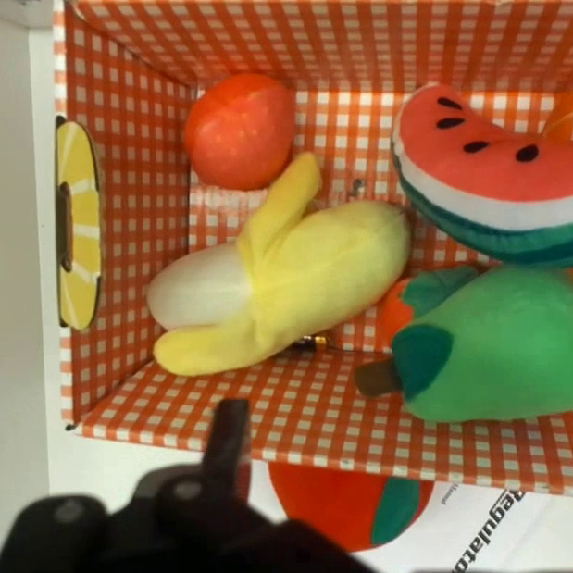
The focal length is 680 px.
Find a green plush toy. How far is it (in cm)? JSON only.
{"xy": [504, 357], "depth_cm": 24.7}
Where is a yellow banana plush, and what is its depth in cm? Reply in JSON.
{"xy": [310, 267], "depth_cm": 30.0}
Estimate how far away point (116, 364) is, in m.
0.314
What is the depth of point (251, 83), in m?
0.304
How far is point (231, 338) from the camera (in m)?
0.299
